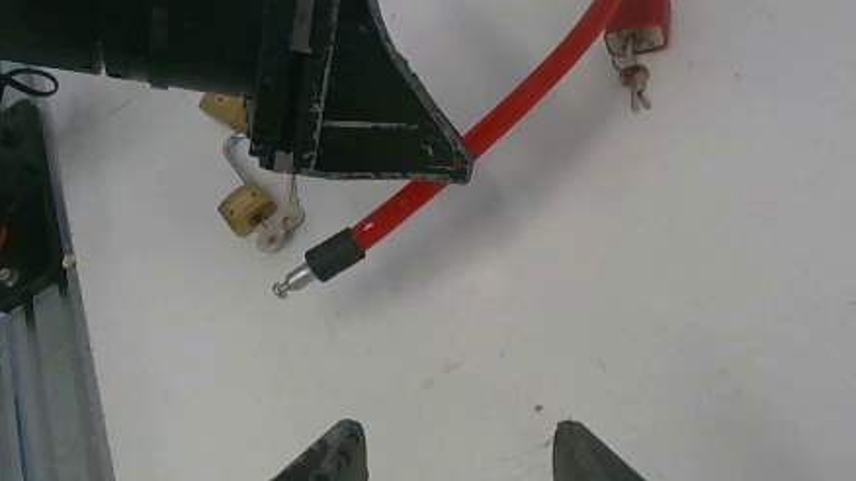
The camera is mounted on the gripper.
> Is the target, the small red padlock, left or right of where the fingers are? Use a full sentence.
With the gripper as reference, the small red padlock sits to the right.
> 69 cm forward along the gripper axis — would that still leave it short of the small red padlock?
No.
